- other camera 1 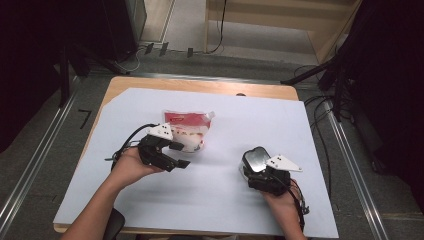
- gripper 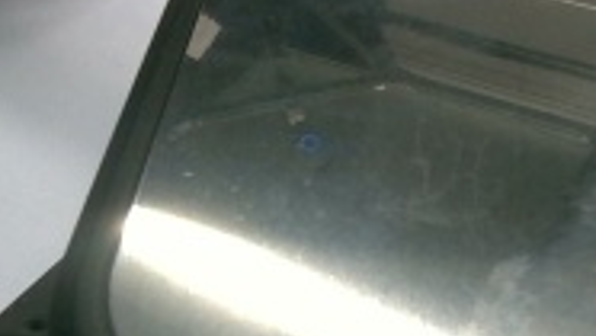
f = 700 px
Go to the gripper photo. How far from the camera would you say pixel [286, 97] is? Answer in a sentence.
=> The camera depth at pixel [286, 97] is 87 mm.
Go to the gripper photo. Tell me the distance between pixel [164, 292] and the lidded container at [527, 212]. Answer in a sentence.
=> The actual distance between pixel [164, 292] and the lidded container at [527, 212] is close to 38 mm.
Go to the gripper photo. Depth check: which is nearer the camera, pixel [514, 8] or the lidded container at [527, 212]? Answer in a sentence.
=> Of pixel [514, 8] and the lidded container at [527, 212], the lower depth value goes to the lidded container at [527, 212].
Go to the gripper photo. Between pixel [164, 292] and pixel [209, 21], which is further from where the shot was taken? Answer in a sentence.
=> In terms of distance to the camera, between pixel [209, 21] and pixel [164, 292] the larger belongs to pixel [209, 21].
